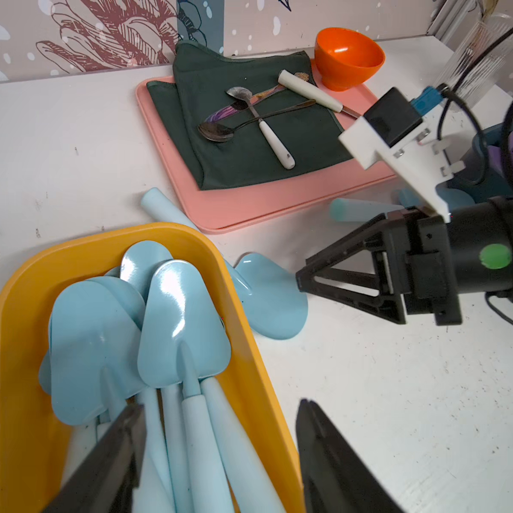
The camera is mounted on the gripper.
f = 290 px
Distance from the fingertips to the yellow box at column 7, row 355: 17 cm.
